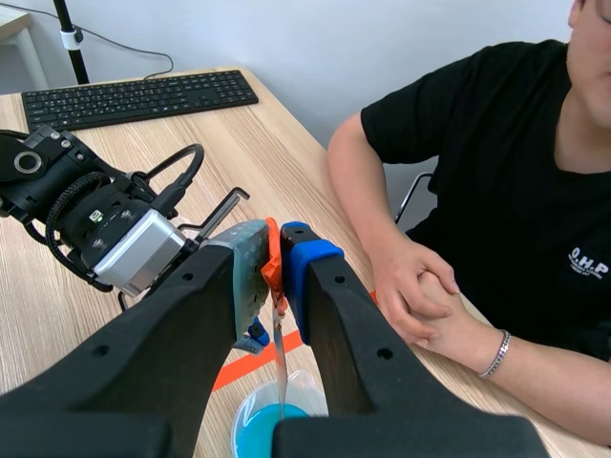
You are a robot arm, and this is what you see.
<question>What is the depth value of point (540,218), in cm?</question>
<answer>52.1</answer>
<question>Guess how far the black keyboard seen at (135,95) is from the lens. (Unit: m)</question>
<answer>0.716</answer>
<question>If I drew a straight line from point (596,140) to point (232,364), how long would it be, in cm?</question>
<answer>50.1</answer>
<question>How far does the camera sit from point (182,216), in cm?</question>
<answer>56.2</answer>
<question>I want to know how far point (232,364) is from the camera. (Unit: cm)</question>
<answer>42.8</answer>
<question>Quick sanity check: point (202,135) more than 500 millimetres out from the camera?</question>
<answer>Yep</answer>
